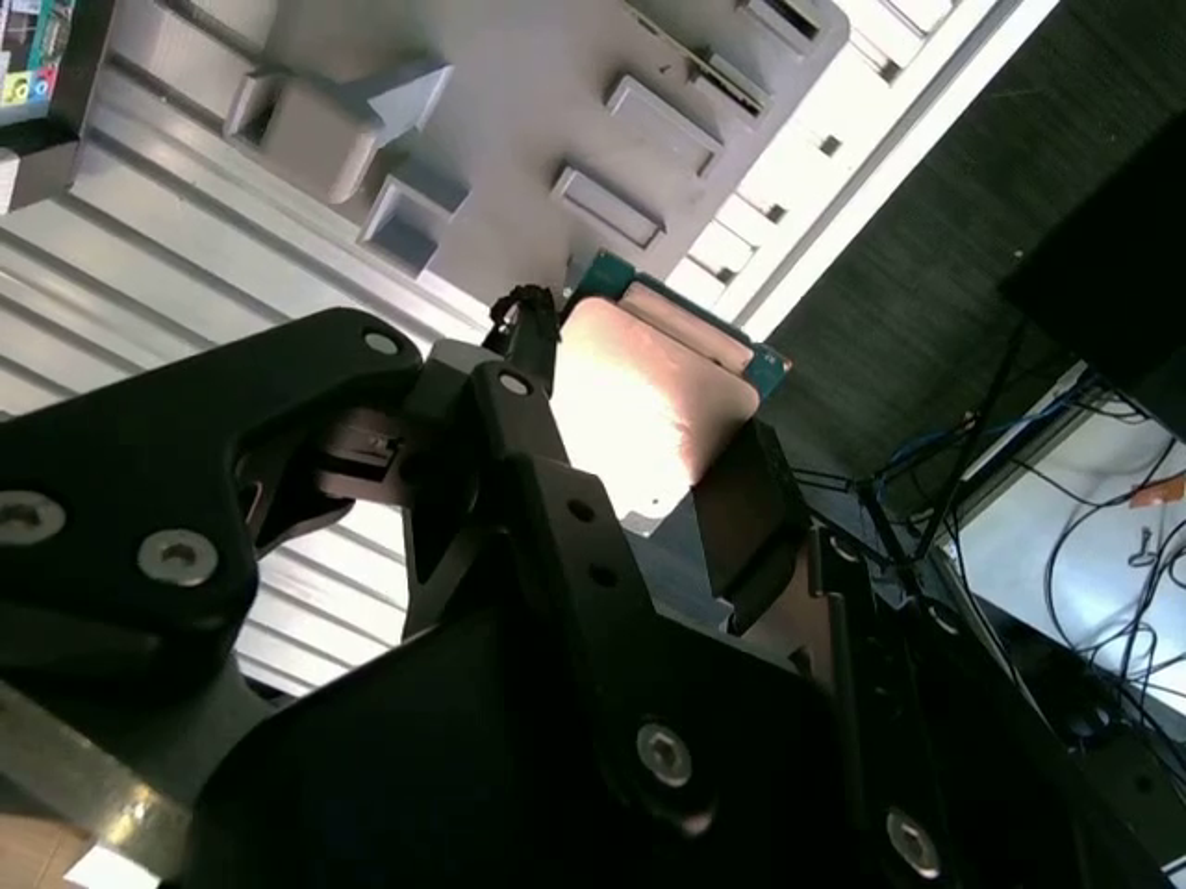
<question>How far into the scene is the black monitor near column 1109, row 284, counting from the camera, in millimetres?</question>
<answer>About 1049 mm</answer>
